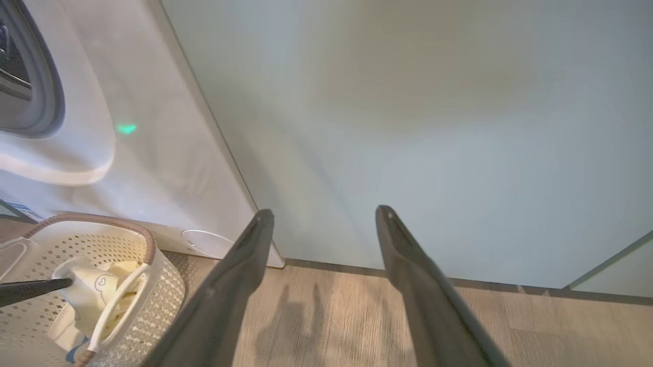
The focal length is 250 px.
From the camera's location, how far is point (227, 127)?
0.694ft

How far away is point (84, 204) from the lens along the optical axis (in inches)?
15.49

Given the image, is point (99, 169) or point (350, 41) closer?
point (350, 41)

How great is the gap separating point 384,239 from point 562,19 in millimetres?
149

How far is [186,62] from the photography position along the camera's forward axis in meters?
0.174

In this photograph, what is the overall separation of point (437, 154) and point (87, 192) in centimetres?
47.5

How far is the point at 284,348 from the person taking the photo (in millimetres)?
400

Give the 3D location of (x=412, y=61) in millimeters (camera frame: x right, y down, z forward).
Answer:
(53, -75, 148)

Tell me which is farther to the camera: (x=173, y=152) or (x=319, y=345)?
(x=319, y=345)

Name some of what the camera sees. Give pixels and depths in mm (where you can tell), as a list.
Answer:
- small blue sticker [18,207]
- round cap [207,239]: 412 mm
- washing machine [153,153]: 258 mm

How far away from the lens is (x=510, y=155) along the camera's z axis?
0.188 m

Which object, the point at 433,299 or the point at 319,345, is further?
the point at 319,345

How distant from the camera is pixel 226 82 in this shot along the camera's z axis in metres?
0.179

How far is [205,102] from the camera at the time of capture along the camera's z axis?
0.200 meters

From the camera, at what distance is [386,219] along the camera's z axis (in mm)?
95

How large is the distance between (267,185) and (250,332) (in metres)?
0.303

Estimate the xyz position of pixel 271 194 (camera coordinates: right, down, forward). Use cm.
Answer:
(-6.0, 1.1, 27.9)

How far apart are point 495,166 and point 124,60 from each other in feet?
0.988
